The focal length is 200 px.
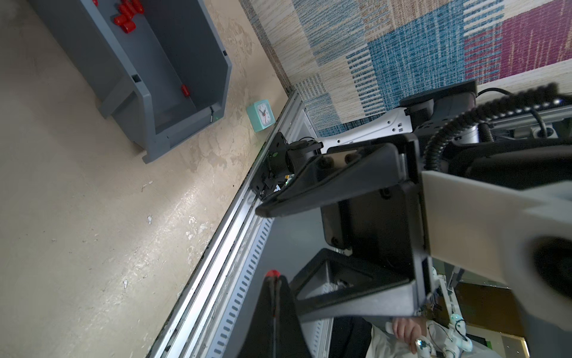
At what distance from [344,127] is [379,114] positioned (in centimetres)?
12.1

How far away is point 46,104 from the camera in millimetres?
227

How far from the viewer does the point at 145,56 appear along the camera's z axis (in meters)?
0.314

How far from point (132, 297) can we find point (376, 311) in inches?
11.88

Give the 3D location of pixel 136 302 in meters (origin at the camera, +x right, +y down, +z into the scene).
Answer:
(-0.188, 0.162, 0.268)

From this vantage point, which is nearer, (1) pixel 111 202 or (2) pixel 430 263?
(2) pixel 430 263

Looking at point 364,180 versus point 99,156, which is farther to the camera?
point 99,156

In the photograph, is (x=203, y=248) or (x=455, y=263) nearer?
(x=455, y=263)

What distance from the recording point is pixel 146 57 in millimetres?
316

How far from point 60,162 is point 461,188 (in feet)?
1.206

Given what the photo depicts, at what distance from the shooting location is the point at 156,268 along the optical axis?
11.45 inches

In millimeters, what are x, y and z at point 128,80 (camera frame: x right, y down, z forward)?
(-152, -90, 205)

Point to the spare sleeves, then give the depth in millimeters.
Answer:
(127, 27), 295 millimeters

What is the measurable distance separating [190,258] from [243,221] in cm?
12.4

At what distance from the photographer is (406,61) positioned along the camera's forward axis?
1.742 feet

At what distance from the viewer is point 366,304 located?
10.9 centimetres

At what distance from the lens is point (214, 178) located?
15.21 inches

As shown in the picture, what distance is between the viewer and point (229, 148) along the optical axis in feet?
1.388
